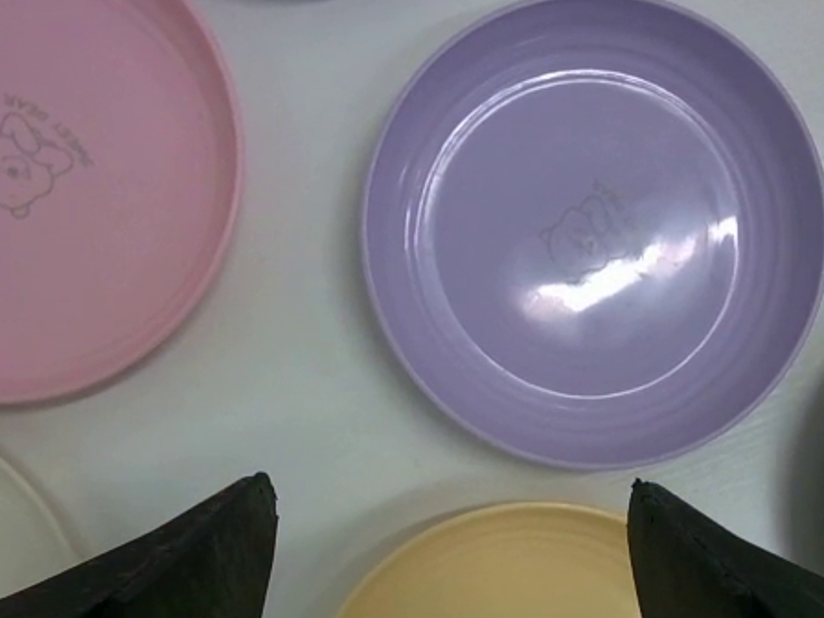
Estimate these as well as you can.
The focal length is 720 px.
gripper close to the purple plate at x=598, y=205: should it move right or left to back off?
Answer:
left
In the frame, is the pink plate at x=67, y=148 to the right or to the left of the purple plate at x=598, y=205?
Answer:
left
